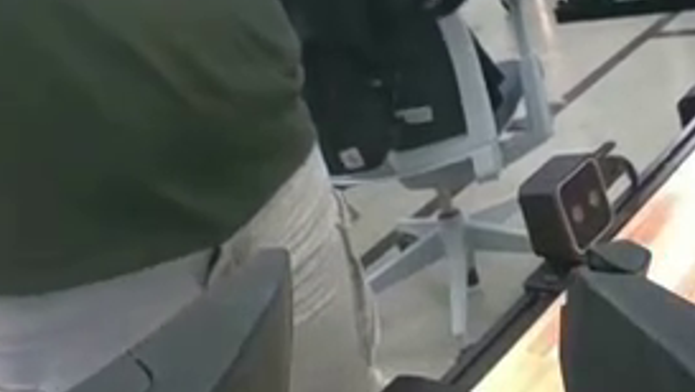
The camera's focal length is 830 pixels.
### Camera distance of the person at x=16, y=8 in inches? No need to be exact. Number only.
18

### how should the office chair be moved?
push it slowly by its frame so it rolls on its base, and keep the dark fabric from slipping off.

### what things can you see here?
there's a person in a green top and light pants, a grey office chair with dark fabric over it, a small boxy device on a dark rail, a wooden surface and the gripper's fingers.

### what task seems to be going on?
no clear task, someone's just standing nearby

